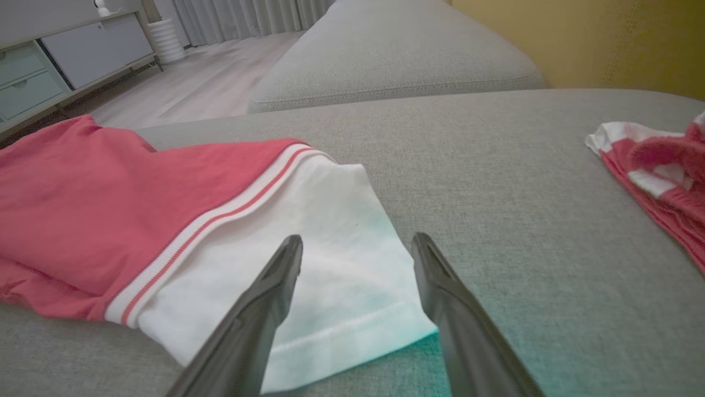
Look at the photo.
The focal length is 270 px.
Seen from the camera, the spot at (196, 227) lies further off than the spot at (395, 313) by about 1.0 inches.
Looking through the camera, the spot at (60, 291) is about 5.6 inches away.
The z-distance from the camera to the spot at (403, 95) is 18.1 inches.
Of the spot at (515, 33) and the spot at (72, 281), the one sitting further away is the spot at (515, 33).
